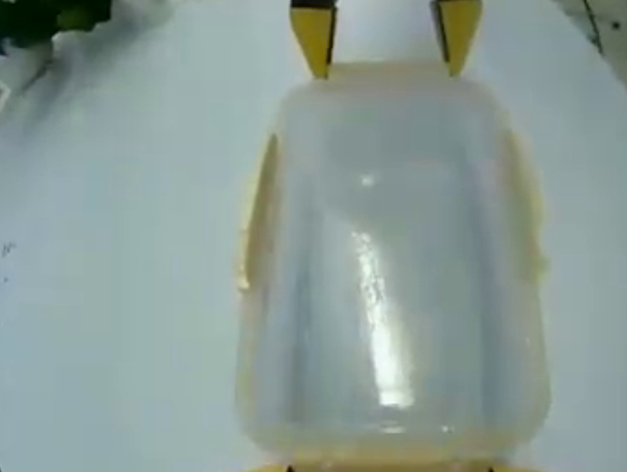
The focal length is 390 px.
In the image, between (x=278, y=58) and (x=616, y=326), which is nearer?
(x=616, y=326)

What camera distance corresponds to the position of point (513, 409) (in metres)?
0.16

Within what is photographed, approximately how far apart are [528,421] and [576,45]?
35.1 centimetres

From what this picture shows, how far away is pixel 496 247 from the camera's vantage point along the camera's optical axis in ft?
0.65

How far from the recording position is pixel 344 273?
20.9 cm

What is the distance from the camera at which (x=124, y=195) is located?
0.962 feet

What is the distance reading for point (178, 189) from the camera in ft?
0.92

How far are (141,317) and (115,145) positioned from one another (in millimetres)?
182

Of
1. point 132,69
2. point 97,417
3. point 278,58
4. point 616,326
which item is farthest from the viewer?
point 132,69

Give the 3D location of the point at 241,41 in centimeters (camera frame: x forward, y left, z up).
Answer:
(36.7, 8.1, 20.0)

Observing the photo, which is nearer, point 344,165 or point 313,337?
point 313,337

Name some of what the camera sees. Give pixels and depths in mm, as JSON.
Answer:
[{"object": "container", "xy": [394, 276], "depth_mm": 203}]

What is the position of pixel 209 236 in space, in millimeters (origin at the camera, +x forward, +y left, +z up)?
(253, 69, 1)

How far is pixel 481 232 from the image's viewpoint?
205 mm

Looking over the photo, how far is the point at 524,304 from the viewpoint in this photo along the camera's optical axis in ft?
0.60

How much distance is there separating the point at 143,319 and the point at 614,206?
1.053ft

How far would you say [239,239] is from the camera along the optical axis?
24.7 cm
